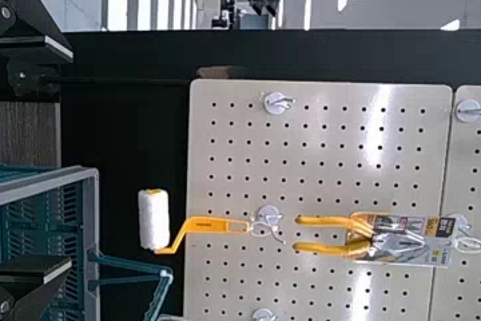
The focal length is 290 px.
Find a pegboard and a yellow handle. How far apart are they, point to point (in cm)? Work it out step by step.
Pegboard: pixel (341, 157), depth: about 45.2 cm
Yellow handle: pixel (199, 224), depth: about 42.1 cm
Offset in the image plane: about 24.2 cm
Depth offset = 45.2 - 42.1 = 3.1 cm
Total distance = sqrt(offset in the image plane^2 + depth offset^2) = sqrt(24.2^2 + 3.1^2) = 24.4 cm
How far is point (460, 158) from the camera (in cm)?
43.6
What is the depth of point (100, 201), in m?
0.549
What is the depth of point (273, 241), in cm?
47.3
